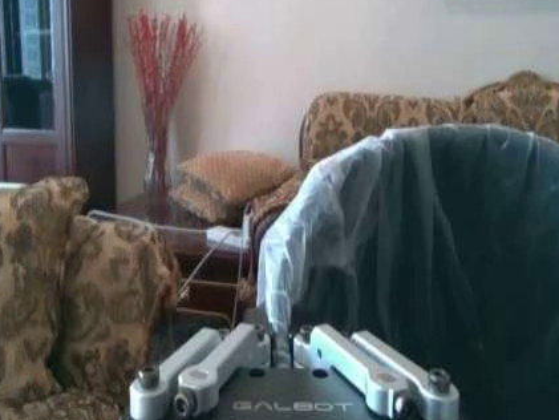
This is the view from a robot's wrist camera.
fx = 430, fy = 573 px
[request] Taking the spot at pixel [32, 289] as the reference, how far behind it is the spot at pixel [158, 186] in depth in feet? Answer in JSON.
[reply] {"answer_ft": 4.5}
[request] Determine the distance from the spot at pixel [158, 186] to the spot at pixel [73, 351]. (in feet) Answer in JSON.
[reply] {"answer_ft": 4.5}
[request] Determine whether the spot at pixel [146, 84] is positioned at a distance of less than 20 feet from the camera. Answer in JSON.
[reply] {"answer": true}
[request] distance between the spot at pixel [491, 7] and the spot at pixel [32, 289] in feet? Answer in JSON.
[reply] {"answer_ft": 7.4}
[request] I'd like to know which is nearer the camera: the spot at pixel [263, 39] or the spot at pixel [73, 351]. Answer in JSON.
[reply] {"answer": "spot at pixel [73, 351]"}
[request] What is the depth separation between the spot at pixel [491, 7] and the spot at pixel [113, 154], the farther of the two in feet? Answer in JSON.
[reply] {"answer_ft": 1.2}
[request] what's the real distance the spot at pixel [263, 39] to the spot at pixel [146, 84]
(in feet) Answer in JSON.
[reply] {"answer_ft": 2.2}
